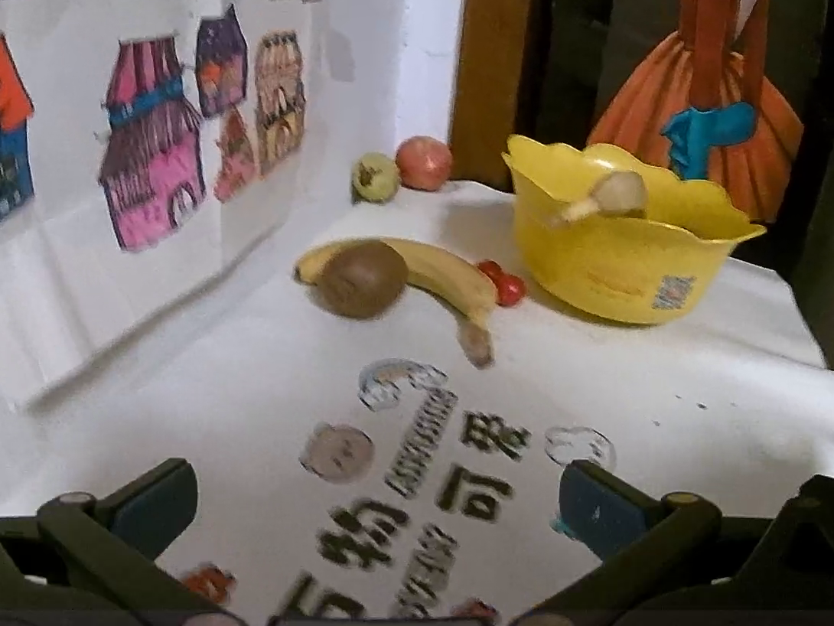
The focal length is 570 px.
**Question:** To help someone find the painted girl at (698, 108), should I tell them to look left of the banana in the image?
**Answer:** no

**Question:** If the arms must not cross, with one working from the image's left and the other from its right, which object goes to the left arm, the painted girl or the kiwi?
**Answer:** the kiwi

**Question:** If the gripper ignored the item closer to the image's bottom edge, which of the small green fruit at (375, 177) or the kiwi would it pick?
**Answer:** the small green fruit

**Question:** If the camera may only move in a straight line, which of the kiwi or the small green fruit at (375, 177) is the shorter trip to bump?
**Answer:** the kiwi

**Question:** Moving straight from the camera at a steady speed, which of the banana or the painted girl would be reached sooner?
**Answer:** the banana

